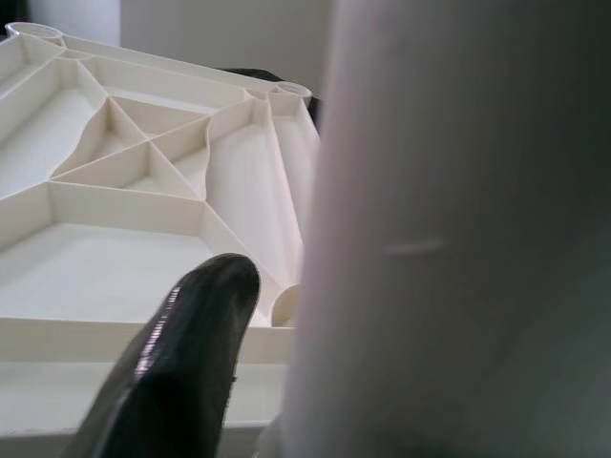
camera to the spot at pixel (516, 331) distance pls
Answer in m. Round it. 0.08 m
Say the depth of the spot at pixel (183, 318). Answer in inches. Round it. 3 in
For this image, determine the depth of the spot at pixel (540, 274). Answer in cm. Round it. 7 cm
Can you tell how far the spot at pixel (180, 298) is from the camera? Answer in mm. 74 mm
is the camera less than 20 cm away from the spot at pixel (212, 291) Yes
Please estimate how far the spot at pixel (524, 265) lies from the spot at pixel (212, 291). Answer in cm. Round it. 6 cm
